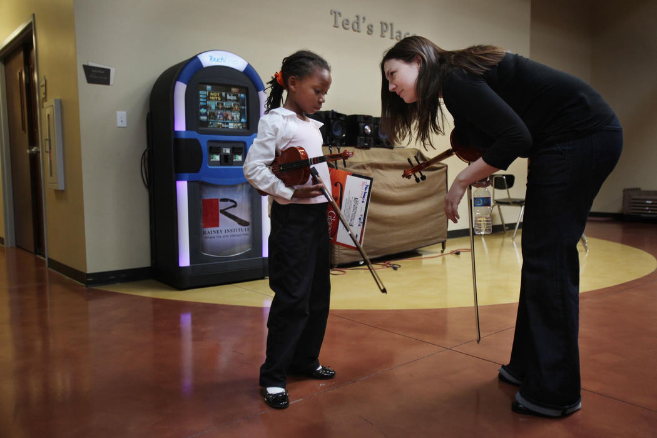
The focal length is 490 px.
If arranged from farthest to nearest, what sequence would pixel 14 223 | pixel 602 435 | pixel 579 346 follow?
1. pixel 14 223
2. pixel 579 346
3. pixel 602 435

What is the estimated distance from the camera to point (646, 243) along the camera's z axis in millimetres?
5805

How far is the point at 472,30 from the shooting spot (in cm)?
634

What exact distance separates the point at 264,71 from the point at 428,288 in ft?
8.04

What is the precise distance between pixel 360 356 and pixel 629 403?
3.40 feet

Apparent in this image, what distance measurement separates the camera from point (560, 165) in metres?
1.57

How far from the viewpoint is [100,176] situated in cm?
374

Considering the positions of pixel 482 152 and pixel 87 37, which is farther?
pixel 87 37

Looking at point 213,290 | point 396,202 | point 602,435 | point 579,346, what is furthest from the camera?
point 396,202

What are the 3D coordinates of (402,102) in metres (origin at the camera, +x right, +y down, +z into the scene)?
(0.27, -0.42, 1.78)

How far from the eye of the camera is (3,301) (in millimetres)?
3260

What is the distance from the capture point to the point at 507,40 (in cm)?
677

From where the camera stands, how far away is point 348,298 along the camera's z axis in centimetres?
328

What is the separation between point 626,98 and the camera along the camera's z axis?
865cm

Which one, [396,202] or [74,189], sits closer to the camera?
[74,189]

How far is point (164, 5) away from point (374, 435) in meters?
3.67

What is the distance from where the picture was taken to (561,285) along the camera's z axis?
1.59 metres

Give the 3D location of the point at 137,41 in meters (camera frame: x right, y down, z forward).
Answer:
(-1.48, -1.38, 3.81)

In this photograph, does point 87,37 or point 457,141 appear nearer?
point 457,141

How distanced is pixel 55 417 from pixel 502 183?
5.38 m

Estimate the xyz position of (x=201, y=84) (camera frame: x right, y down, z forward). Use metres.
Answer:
(-0.93, -0.99, 3.61)

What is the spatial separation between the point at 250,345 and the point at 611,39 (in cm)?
940

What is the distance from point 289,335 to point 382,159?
312 centimetres
